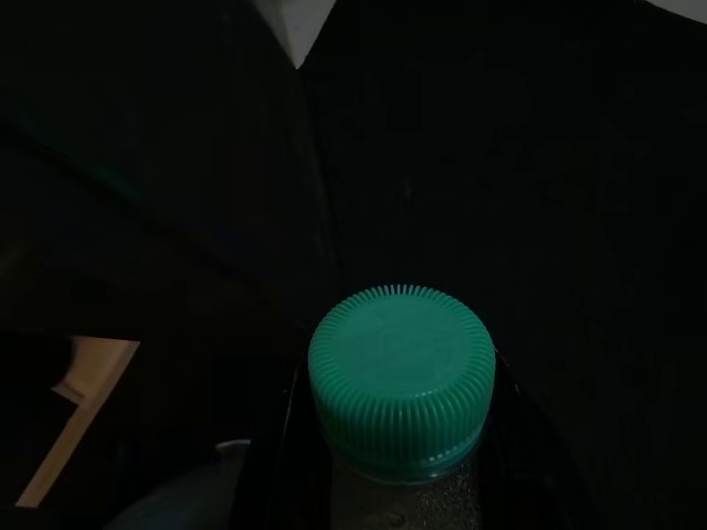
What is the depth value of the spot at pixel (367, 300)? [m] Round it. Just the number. 0.08
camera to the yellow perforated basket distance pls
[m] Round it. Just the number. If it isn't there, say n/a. n/a
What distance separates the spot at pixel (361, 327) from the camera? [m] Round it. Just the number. 0.08
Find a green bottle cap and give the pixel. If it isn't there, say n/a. (400, 382)
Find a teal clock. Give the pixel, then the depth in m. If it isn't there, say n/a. n/a
